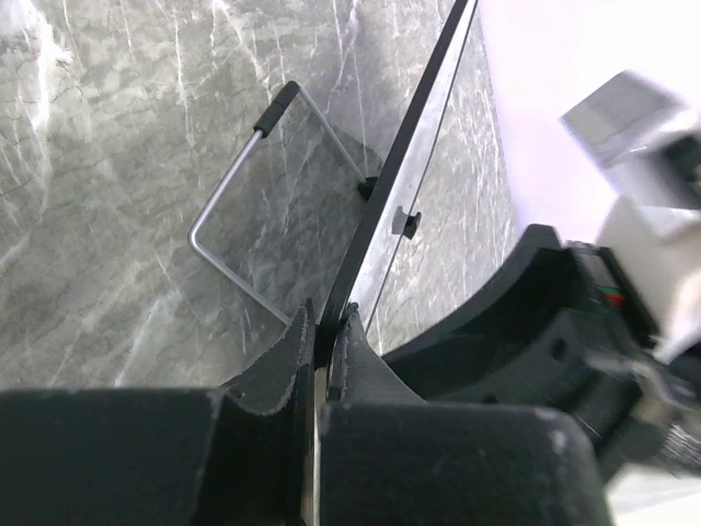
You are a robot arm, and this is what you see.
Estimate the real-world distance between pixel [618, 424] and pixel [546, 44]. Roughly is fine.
The real-world distance between pixel [618, 424] and pixel [546, 44] is approximately 0.69 m.
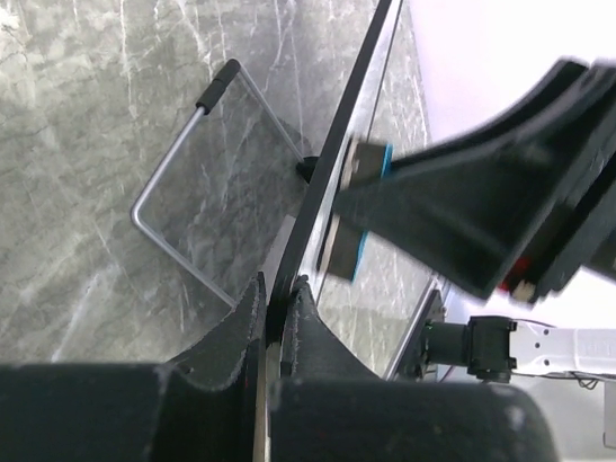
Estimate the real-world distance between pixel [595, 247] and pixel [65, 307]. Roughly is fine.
The real-world distance between pixel [595, 247] and pixel [65, 307] is approximately 0.24 m.
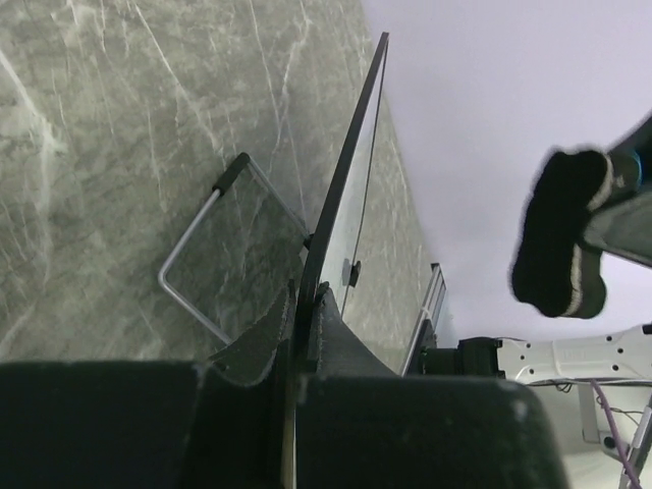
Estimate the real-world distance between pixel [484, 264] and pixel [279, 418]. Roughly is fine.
The real-world distance between pixel [484, 264] and pixel [279, 418] is approximately 0.89 m.
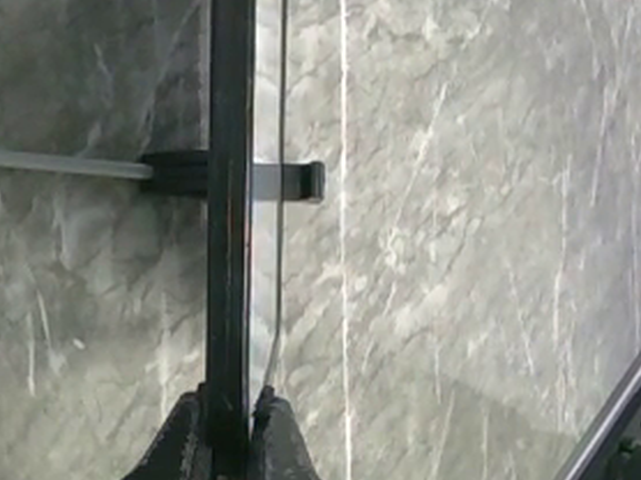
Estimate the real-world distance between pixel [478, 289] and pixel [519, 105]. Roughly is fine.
The real-world distance between pixel [478, 289] and pixel [519, 105] is approximately 0.11 m.
